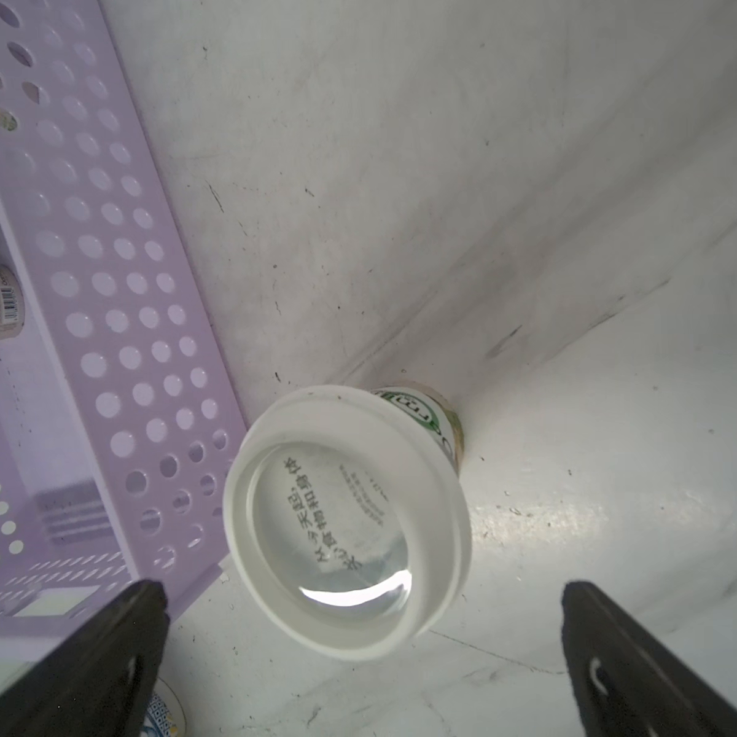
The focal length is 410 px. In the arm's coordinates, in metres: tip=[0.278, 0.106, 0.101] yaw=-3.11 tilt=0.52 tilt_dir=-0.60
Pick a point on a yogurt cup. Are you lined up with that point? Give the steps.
Yogurt cup: pixel (346, 519)
Where the gripper would land: (394, 557)
Gap right in the image ≈ -0.015 m
Gap up in the image ≈ 0.007 m
Image right, in the arm's axes = (cos(yaw), sin(yaw)) = (cos(-3.11), sin(-3.11)) = (-1.000, -0.032)
Image up, in the arm's axes = (-sin(yaw), cos(yaw)) = (0.032, -1.000)
Move = gap right · image right + gap up · image up = -0.015 · (-1.000, -0.032) + 0.007 · (0.032, -1.000) = (0.015, -0.007) m
New position = tip + move = (0.278, 0.106) + (0.015, -0.007) = (0.293, 0.099) m
Distance to move = √(0.015² + (-0.007)²) = 0.017 m
Lined up (within 0.02 m)? 0.017 < 0.02, so yes
